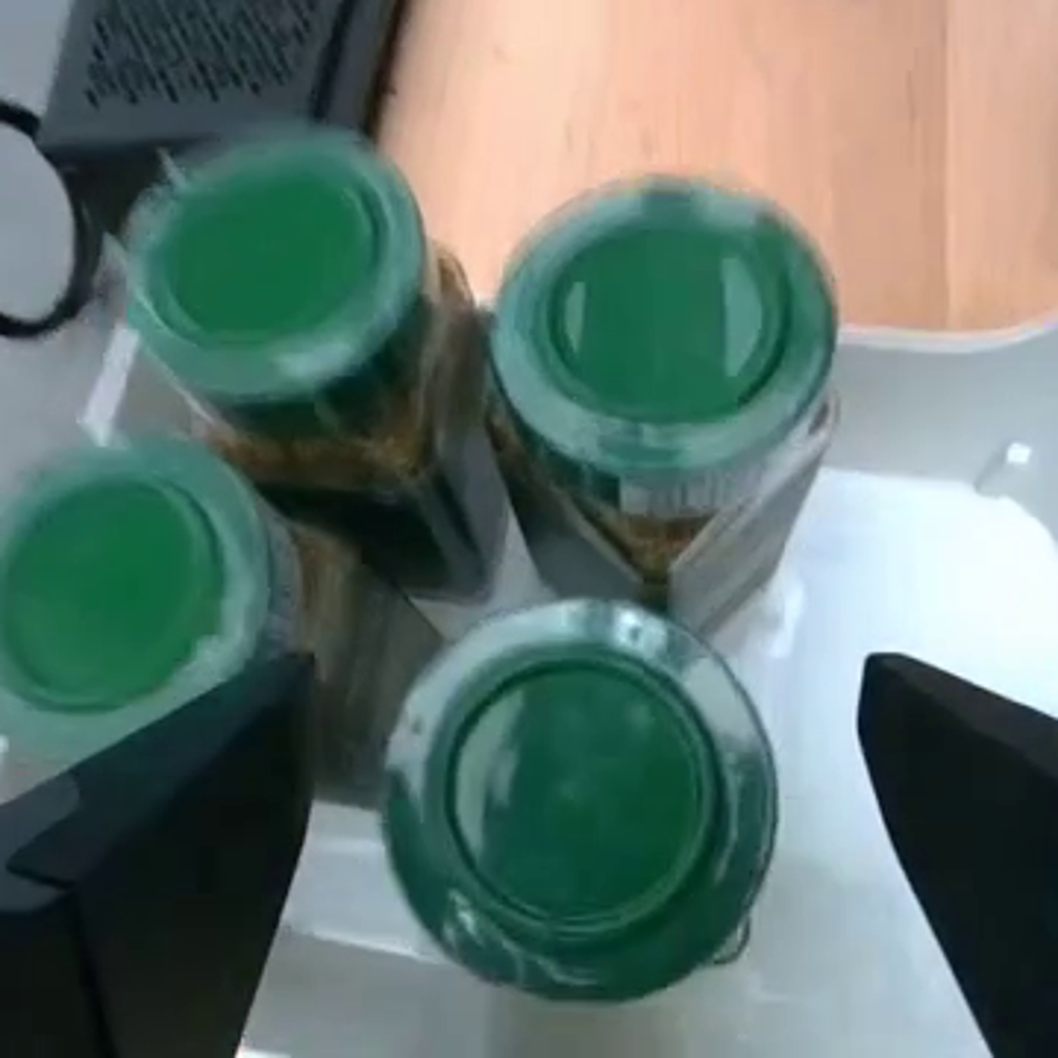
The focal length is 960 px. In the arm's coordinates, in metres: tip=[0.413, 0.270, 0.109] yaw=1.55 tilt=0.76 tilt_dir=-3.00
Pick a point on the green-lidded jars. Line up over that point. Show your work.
Green-lidded jars: at (574, 771)
Spot straight below the gripper: (598, 705)
Error right in the image ≈ -0.003 m
Error up in the image ≈ -0.008 m
Image right, in the arm's axes = (cos(yaw), sin(yaw)) = (cos(1.55), sin(1.55)) = (0.021, 1.000)
Image up, in the arm's axes = (-sin(yaw), cos(yaw)) = (-1.000, 0.021)
Move = error right × image right + error up × image up = -0.003 × (0.021, 1.000) + (-0.008) × (-1.000, 0.021) = (0.008, -0.003) m
Target = tip + move = (0.413, 0.270) + (0.008, -0.003) = (0.421, 0.267) m
Length of the move = √(0.008² + (-0.003)²) = 0.009 m
Lined up before the move (within 0.02 m)? 0.009 < 0.02, so yes
